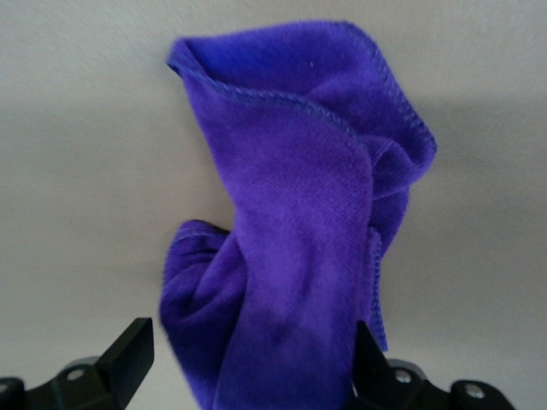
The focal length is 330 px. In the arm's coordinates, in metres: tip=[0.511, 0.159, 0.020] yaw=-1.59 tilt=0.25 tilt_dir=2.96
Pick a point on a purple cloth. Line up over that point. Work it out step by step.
Purple cloth: pixel (320, 144)
Where the gripper would land: (253, 326)
Offset right in the picture: about 0.028 m
Offset up in the picture: about 0.092 m
Picture right, in the arm's axes = (cos(yaw), sin(yaw)) = (cos(-1.59), sin(-1.59)) = (-0.019, -1.000)
Picture up, in the arm's axes = (-sin(yaw), cos(yaw)) = (1.000, -0.019)
Move = offset right * picture right + offset up * picture up = 0.028 * (-0.019, -1.000) + 0.092 * (1.000, -0.019) = (0.091, -0.030) m
Goal = tip + move = (0.511, 0.159) + (0.091, -0.030) = (0.602, 0.129) m
Length of the move = sqrt(0.091^2 + (-0.030)^2) = 0.096 m
Lined up to begin with (within 0.02 m)? 0.096 >= 0.02, so no
